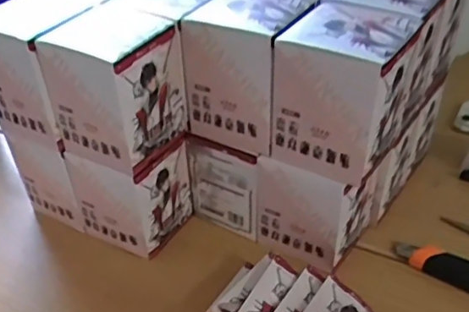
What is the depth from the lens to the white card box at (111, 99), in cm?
48.3
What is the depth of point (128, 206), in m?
0.521
